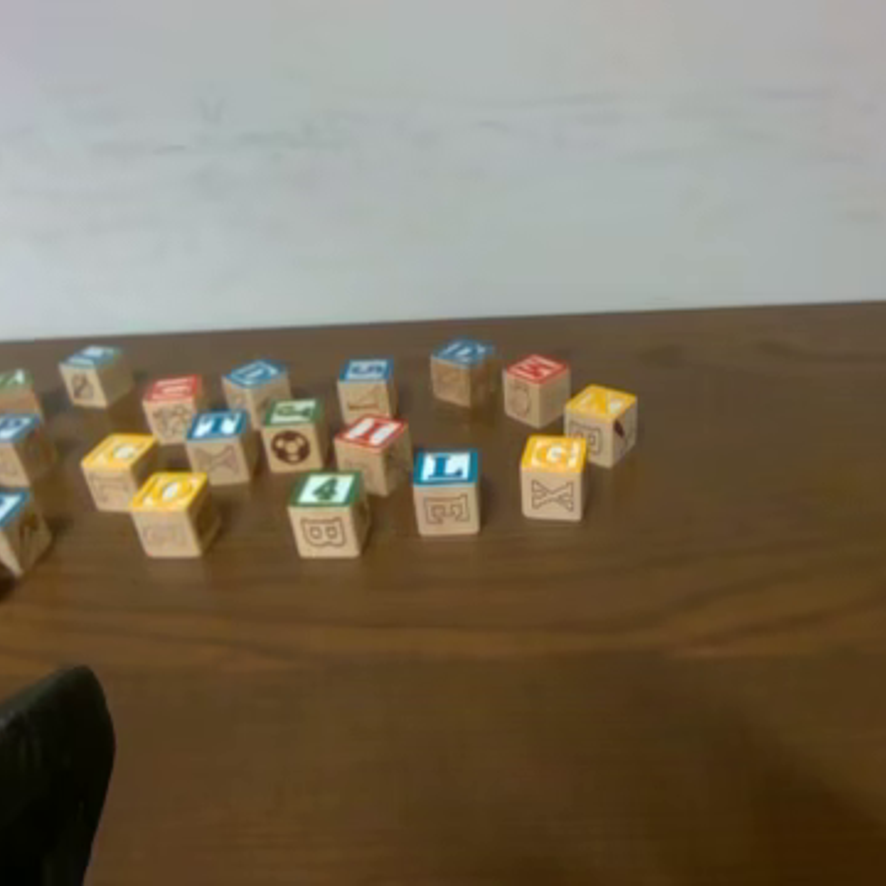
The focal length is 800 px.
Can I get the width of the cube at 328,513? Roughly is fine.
The real-world width of the cube at 328,513 is close to 4 cm.
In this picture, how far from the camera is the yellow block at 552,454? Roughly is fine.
Relative to the camera, the yellow block at 552,454 sits at a depth of 40 cm.
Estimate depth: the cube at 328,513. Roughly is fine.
In camera coordinates, the cube at 328,513 has a depth of 37 cm.
